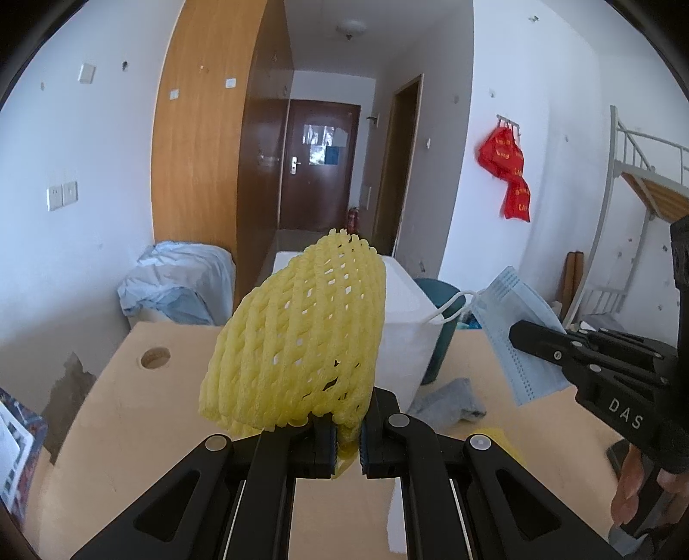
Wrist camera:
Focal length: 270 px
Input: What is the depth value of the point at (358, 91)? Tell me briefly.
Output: The depth is 3.06 m.
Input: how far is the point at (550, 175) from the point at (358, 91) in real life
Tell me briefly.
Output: Estimated: 3.06 m.
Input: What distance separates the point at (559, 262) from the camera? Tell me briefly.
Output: 1.77 m from the camera.
